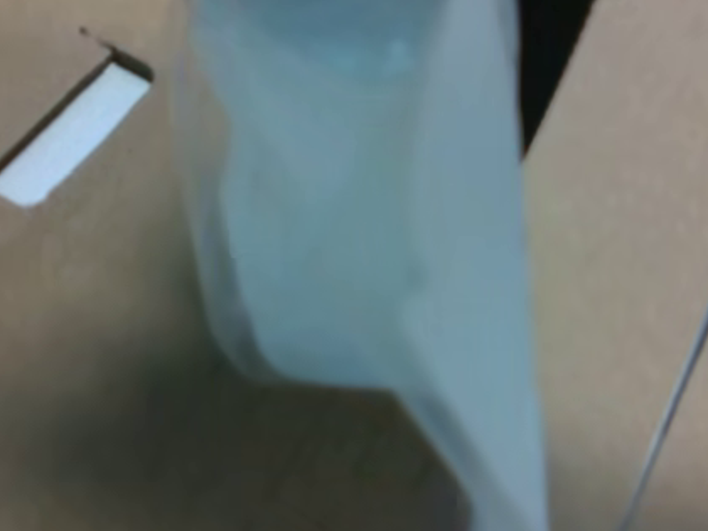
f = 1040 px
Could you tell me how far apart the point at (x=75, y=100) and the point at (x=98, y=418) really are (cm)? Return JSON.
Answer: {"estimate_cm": 4.5}
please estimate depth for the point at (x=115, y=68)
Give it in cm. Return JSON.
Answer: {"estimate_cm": 13.7}
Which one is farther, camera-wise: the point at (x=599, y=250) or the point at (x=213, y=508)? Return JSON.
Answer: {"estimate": "point at (x=599, y=250)"}
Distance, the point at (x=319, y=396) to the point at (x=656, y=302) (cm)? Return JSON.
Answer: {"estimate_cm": 4.6}
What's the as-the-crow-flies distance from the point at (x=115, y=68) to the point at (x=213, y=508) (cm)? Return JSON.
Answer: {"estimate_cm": 6.2}
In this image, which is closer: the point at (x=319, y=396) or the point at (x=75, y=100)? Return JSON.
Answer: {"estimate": "point at (x=319, y=396)"}
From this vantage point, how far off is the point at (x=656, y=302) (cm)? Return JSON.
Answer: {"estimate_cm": 12.8}
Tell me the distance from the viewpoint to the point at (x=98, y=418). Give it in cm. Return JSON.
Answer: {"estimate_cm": 10.9}
